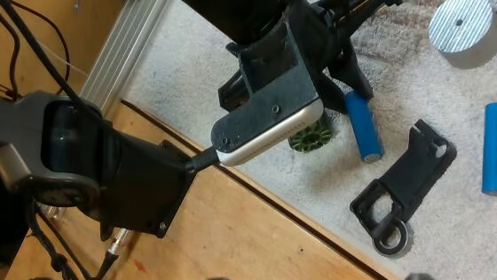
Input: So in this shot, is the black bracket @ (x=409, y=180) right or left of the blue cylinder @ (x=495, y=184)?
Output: left
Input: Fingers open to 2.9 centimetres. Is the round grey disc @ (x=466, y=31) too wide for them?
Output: yes
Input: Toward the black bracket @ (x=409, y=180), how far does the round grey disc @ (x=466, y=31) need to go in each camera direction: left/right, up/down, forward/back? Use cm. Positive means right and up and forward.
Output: -3.9, -11.1, +1.1
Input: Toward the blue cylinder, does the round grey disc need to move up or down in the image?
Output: down
